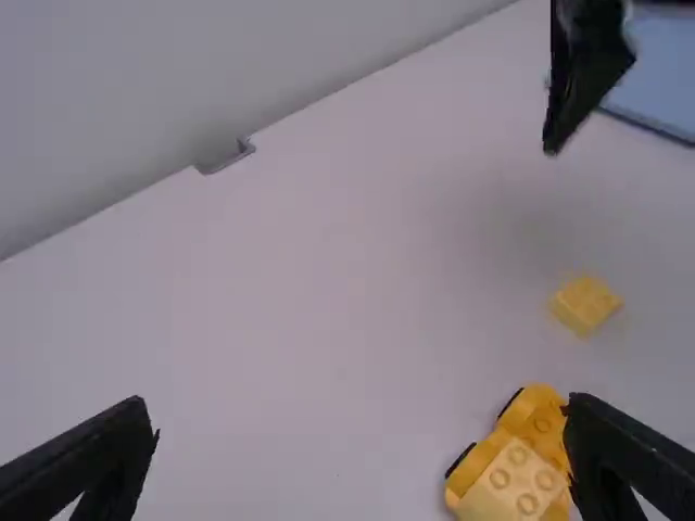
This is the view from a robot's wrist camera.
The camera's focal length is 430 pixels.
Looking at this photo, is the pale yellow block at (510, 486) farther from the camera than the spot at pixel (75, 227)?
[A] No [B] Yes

A

